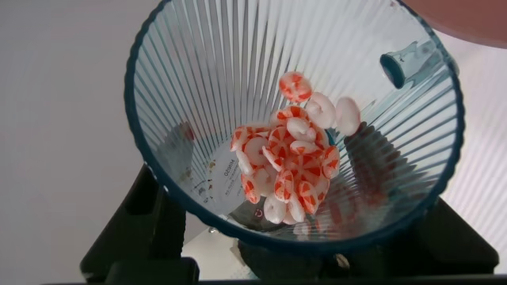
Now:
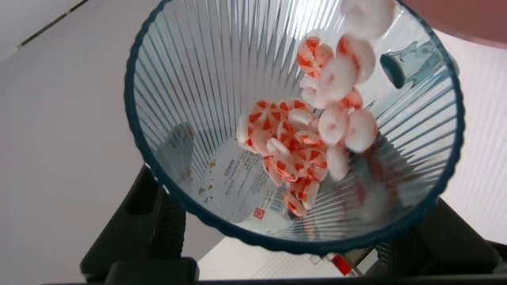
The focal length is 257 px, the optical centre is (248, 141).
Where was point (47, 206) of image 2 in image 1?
out of view
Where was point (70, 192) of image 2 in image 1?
out of view
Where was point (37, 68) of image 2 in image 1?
out of view
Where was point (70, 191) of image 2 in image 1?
out of view
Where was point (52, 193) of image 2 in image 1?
out of view
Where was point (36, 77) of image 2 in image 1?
out of view
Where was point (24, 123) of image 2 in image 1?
out of view
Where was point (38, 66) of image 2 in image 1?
out of view
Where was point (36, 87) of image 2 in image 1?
out of view
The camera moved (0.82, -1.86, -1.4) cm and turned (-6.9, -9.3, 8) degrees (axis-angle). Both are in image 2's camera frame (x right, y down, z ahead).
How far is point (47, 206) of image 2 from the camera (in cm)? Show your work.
Match in image 1: out of view, so can't triangulate
Estimated depth ≈ 58.5 cm
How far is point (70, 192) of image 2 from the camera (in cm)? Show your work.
Match in image 1: out of view, so can't triangulate
Estimated depth ≈ 59.6 cm
